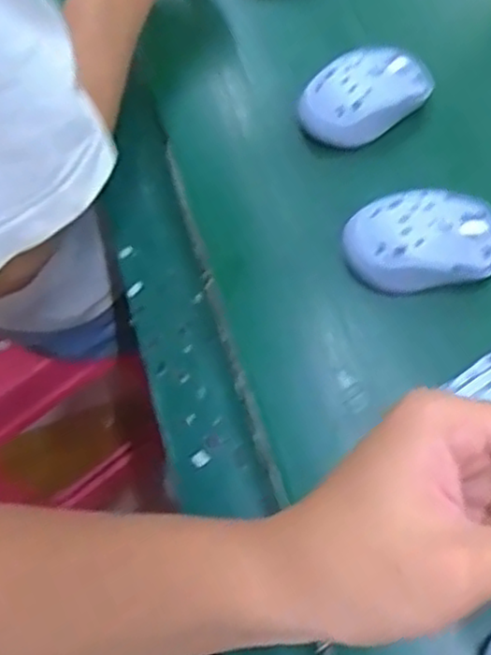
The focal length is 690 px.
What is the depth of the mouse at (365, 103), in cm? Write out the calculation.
Endpoints: (307, 135), (414, 56)
True size: about 9.8 cm
Size in pixels = sqrt((414 - 307)^2 + (135 - 56)^2) = 133 px
Distance from the camera = focal length * true size / size in pixels = 690 * 9.8 / 133 = 50.8 cm
